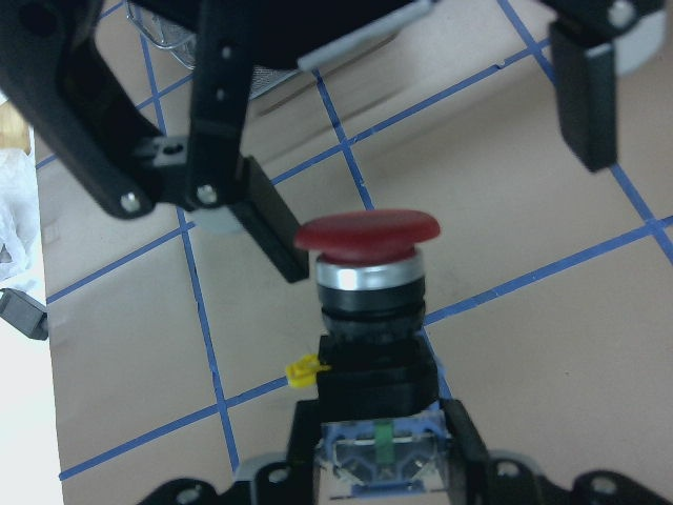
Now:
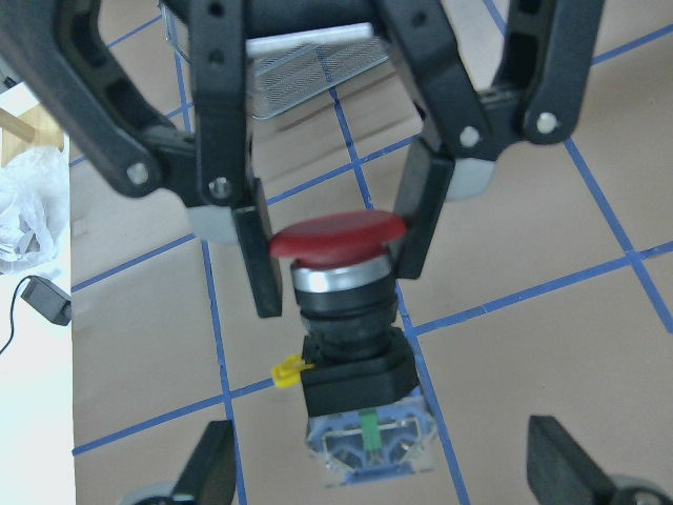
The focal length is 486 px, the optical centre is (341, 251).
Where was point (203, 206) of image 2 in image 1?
moved
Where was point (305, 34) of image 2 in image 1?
moved
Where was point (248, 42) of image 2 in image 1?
moved
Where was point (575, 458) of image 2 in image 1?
on the gripper
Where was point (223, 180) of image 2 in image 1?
moved
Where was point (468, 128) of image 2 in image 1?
moved
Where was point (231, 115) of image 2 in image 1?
moved
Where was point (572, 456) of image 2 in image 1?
on the gripper
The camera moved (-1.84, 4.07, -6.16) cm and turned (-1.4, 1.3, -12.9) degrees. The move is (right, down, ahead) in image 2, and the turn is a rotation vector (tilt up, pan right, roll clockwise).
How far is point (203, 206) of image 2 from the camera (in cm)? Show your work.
In image 1: it moved, so can't triangulate
Depth ≈ 17.8 cm
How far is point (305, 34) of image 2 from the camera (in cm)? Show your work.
In image 1: it moved, so can't triangulate
Depth ≈ 15.3 cm
